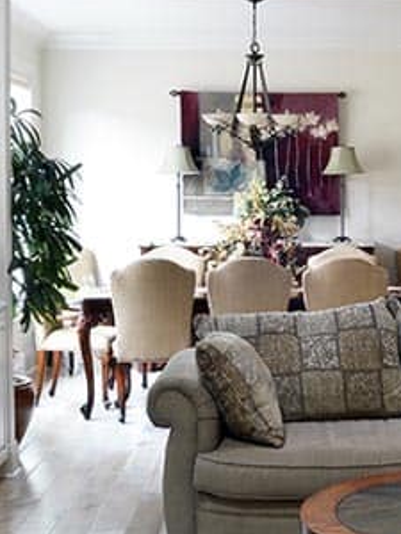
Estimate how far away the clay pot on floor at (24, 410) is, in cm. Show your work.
Endpoints: (19, 377), (21, 444)
Actual span: about 32.1 cm
Span in the image = sqrt((21 - 19)^2 + (444 - 377)^2) = 67 px
Focal length: about 1130 px
Depth = focal length * actual span / span in the image = 1130 * 32.1 / 67 = 541.4 cm
